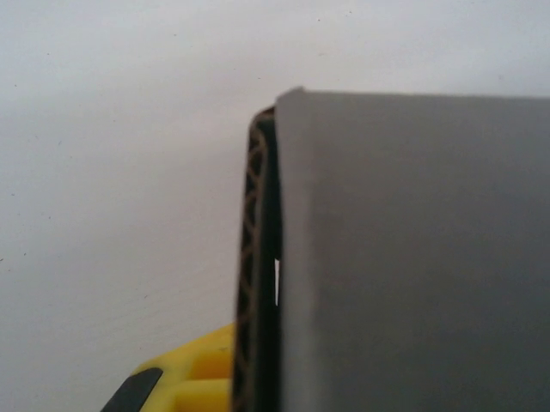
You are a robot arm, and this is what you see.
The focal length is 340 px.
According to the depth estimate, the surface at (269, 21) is 17.5 cm from the camera.
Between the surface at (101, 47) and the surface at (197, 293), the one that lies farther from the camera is the surface at (101, 47).
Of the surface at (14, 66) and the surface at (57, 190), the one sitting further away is the surface at (14, 66).
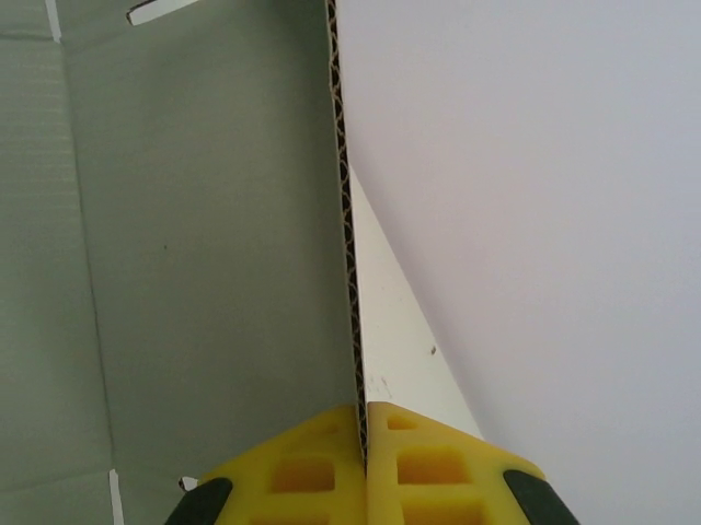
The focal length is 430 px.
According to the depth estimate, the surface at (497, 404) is 45.6 cm from the camera.
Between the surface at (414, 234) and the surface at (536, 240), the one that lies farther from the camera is the surface at (414, 234).
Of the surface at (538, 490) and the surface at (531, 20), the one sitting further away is the surface at (531, 20).
